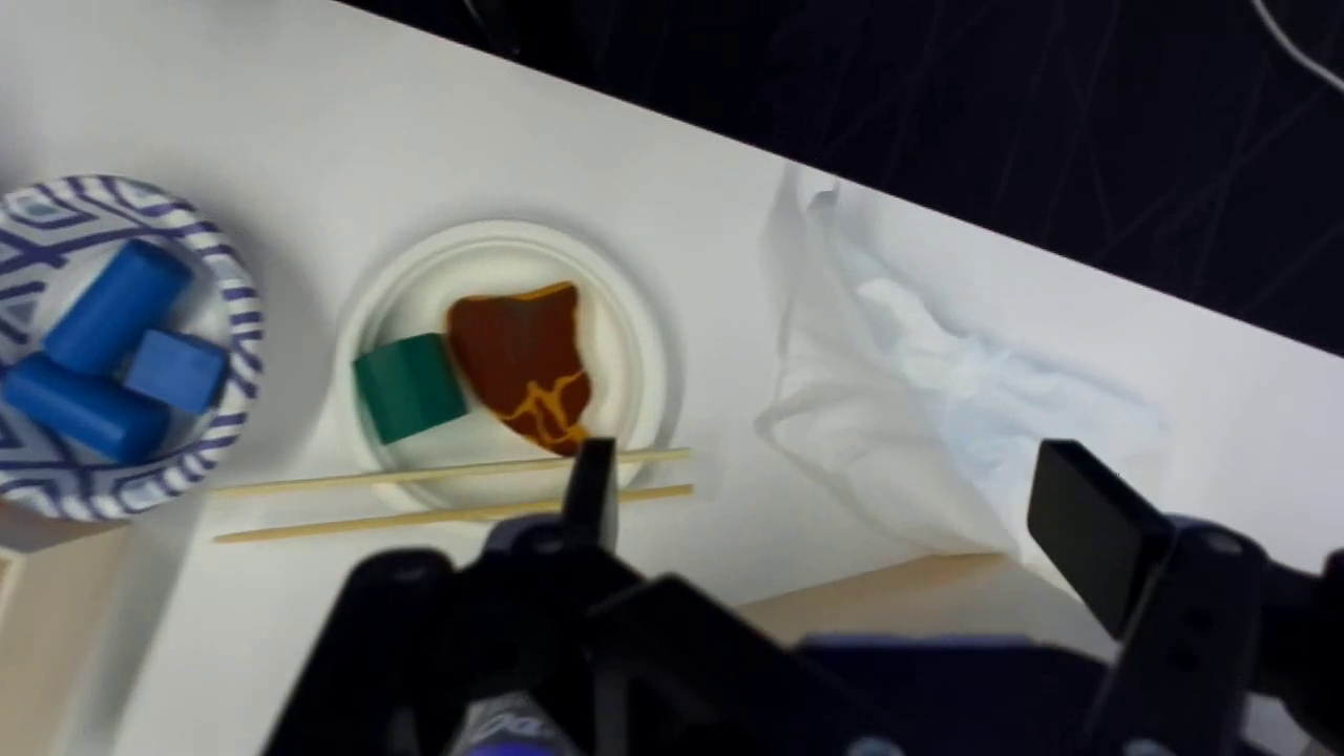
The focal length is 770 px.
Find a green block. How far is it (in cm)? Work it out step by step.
Pixel: (410, 390)
Edges: (361, 403), (454, 369)
Span in pixels = sqrt((454 - 361)**2 + (403 - 369)**2) = 99 px
True span ~ 4.3 cm
Distance from the camera = focal length * true span / span in pixels = 770 * 4.3 / 99 = 33.4 cm
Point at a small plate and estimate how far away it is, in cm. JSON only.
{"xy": [638, 369], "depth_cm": 35.7}
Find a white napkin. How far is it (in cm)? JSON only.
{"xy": [882, 410], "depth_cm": 36.5}
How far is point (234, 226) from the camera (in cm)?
37.1
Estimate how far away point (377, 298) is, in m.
0.355
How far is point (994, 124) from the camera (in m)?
1.172
